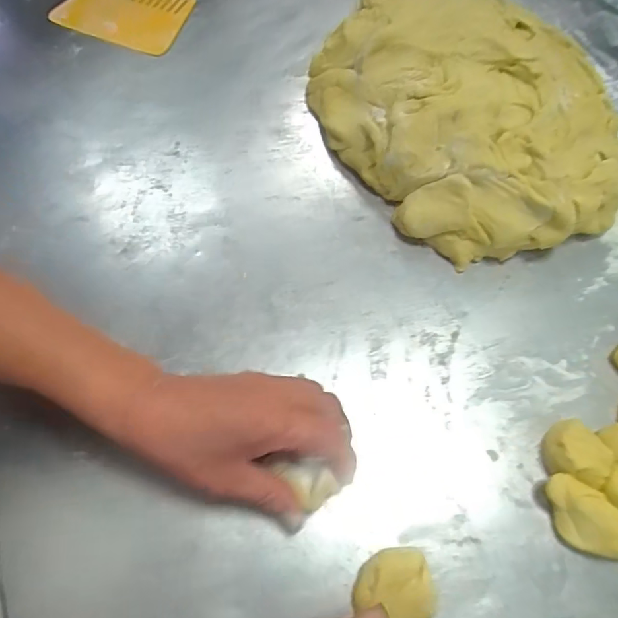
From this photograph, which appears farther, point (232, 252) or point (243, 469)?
point (232, 252)

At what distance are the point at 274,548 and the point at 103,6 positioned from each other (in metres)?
0.639

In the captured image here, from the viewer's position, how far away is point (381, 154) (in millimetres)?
454

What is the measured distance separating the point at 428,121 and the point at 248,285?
0.220 metres

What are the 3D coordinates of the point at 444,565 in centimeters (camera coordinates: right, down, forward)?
(8.8, 16.9, 34.1)

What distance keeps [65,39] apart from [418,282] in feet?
1.684

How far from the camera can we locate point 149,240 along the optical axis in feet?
1.429

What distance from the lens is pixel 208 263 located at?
429 millimetres

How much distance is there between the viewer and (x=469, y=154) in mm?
426

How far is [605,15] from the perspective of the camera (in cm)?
62.8

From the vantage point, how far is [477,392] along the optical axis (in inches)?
15.55

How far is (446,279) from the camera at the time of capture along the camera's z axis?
44.0 centimetres

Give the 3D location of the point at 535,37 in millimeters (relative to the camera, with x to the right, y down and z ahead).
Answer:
(225, -272, 489)

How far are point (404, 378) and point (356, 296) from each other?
3.08 inches

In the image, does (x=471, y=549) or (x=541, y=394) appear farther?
(x=541, y=394)

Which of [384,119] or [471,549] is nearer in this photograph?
[471,549]

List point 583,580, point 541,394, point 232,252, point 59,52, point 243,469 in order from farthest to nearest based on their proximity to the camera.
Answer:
point 59,52
point 232,252
point 541,394
point 583,580
point 243,469

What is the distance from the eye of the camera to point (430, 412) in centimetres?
38.8

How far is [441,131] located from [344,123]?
0.095 m

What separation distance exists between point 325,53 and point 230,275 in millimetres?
271

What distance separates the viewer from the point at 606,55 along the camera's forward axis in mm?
584

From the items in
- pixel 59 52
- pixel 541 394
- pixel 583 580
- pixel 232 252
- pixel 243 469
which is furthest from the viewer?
pixel 59 52

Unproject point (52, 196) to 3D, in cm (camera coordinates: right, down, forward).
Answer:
(-24.5, -10.8, 44.7)
